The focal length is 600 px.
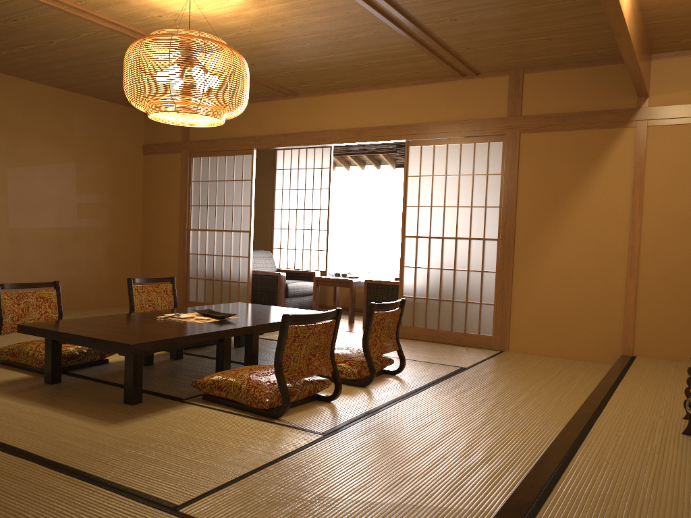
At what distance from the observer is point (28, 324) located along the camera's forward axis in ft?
11.6

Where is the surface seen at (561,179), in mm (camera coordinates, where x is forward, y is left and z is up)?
(5100, -1838, 784)

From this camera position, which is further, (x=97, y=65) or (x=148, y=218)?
(x=148, y=218)

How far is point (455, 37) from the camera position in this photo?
4526mm

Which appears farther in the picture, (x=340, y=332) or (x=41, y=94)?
(x=41, y=94)

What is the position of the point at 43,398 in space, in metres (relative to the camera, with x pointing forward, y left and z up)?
(3.27, 1.65, -0.70)

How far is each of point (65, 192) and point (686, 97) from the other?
622cm

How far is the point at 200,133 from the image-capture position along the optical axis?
7203 millimetres

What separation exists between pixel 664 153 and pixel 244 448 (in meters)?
3.99

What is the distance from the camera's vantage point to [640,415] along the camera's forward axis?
3075mm

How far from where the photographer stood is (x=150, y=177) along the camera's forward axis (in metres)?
7.65

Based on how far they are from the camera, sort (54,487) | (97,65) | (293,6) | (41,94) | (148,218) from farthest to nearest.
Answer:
(148,218)
(41,94)
(97,65)
(293,6)
(54,487)

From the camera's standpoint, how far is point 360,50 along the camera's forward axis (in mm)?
4933

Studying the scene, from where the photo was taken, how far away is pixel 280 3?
401 centimetres

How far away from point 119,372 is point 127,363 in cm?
82

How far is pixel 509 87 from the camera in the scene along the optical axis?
5.30 meters

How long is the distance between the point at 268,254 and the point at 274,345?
293 cm

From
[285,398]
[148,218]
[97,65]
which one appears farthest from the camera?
[148,218]

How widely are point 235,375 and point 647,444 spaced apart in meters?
2.06

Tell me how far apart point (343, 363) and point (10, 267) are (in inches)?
170

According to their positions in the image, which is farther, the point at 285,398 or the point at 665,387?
the point at 665,387

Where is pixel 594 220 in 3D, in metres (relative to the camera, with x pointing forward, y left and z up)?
(4.97, -2.07, 0.42)

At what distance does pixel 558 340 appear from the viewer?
5140 millimetres
